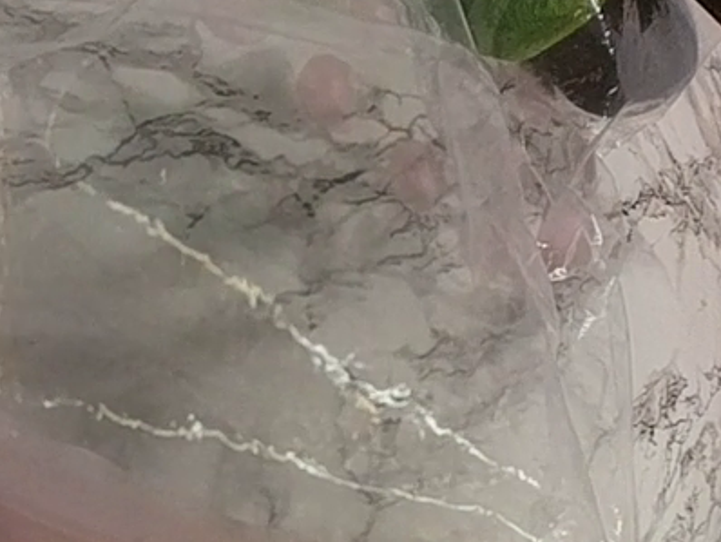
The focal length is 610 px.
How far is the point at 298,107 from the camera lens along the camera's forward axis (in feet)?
0.566

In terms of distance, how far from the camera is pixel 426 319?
0.198 metres

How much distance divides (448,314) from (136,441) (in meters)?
0.113

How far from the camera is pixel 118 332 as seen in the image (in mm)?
131

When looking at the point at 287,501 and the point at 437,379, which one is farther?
the point at 437,379

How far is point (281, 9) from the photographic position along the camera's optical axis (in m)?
0.173

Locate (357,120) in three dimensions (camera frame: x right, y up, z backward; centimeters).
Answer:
(0.0, 4.7, -18.8)

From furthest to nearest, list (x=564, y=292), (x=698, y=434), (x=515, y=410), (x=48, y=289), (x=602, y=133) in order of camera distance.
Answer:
(x=698, y=434), (x=602, y=133), (x=564, y=292), (x=515, y=410), (x=48, y=289)

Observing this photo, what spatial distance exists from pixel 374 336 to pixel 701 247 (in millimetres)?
328

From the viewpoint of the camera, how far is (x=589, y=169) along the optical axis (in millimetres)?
287

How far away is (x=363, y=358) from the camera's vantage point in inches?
7.06

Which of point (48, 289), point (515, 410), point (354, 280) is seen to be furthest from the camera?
point (515, 410)

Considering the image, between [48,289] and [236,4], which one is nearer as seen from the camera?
[48,289]

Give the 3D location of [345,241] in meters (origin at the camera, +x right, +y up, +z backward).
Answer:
(-0.005, 0.008, -0.179)

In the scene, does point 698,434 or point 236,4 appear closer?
point 236,4

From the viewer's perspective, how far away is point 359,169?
0.186m

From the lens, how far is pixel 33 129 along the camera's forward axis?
0.399 feet

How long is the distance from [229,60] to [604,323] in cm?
21.1

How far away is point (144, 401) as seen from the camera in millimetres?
133

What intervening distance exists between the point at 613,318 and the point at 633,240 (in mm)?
53

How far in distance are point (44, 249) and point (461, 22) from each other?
144mm

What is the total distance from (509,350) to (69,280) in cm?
16.1

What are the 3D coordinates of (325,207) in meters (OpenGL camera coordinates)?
(-0.010, 0.018, -0.175)
